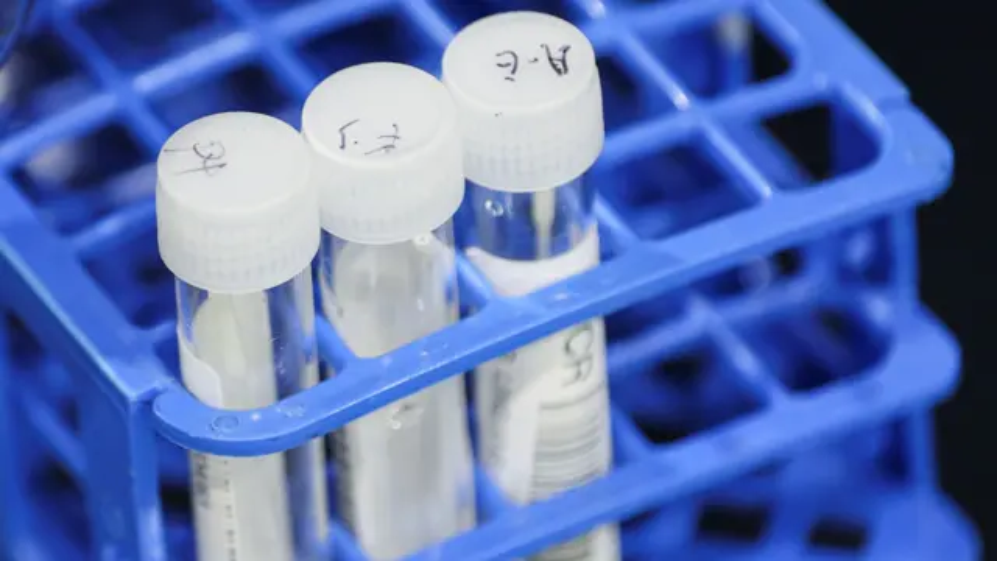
(1) Would you mind estimating how wide the white screw cap at pixel (236, 203) is?
A) 2.8 cm
B) 1.6 cm
Solution: B)
(2) What distance separates the white screw cap at pixel (236, 203) from the camera?
A) 41.0 cm
B) 20.2 cm
C) 9.9 cm
Solution: A)
